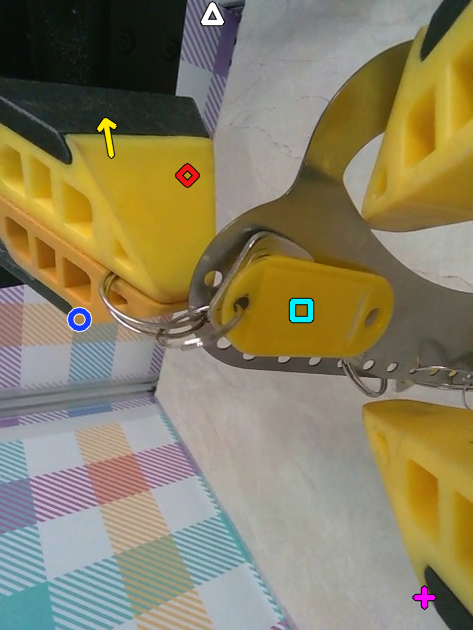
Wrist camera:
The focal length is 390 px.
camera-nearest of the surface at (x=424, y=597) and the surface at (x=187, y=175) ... The surface at (x=187, y=175)
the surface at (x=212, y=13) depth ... 60.3 centimeters
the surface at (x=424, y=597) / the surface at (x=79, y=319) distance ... 40.9 centimeters
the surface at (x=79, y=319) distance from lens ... 10.6 centimeters
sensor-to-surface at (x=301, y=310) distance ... 8.7 centimeters
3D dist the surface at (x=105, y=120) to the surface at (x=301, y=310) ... 6.0 centimeters
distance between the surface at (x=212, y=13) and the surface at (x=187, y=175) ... 68.7 centimeters
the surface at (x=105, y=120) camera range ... 8.4 centimeters
